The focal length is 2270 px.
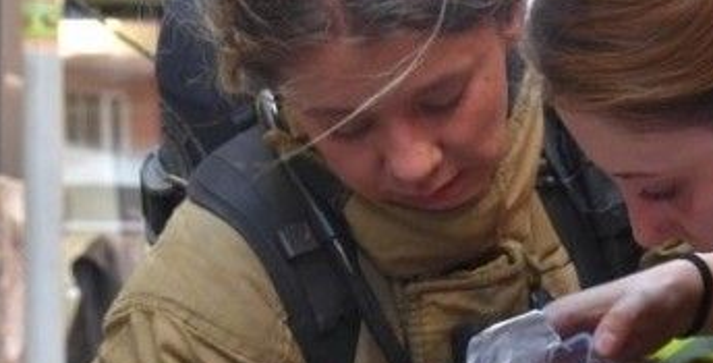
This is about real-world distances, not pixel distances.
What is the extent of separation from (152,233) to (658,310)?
2.57ft

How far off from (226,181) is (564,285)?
41cm

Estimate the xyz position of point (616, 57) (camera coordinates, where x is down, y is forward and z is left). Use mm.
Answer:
(-107, 1942, -223)

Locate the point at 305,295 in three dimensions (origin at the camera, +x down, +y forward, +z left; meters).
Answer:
(0.12, 2.43, 0.05)

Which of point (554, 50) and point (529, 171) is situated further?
point (529, 171)

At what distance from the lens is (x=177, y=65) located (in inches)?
108

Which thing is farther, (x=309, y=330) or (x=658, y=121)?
(x=309, y=330)

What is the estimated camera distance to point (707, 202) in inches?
77.9

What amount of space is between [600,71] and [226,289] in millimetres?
598

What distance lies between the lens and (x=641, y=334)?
2.42 metres

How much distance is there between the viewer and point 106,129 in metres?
13.2

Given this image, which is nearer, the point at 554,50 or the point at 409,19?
the point at 554,50

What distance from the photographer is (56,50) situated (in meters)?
8.18

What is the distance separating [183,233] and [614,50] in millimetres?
692

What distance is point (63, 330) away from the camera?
843 cm

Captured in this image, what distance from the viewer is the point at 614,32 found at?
1.95 meters

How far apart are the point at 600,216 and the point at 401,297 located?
0.89 feet

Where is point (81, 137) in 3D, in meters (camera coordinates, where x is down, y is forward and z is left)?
(-0.25, 13.05, 1.56)

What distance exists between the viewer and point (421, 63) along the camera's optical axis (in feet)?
7.83

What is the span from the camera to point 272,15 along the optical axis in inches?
95.0

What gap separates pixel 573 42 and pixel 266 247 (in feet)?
1.86
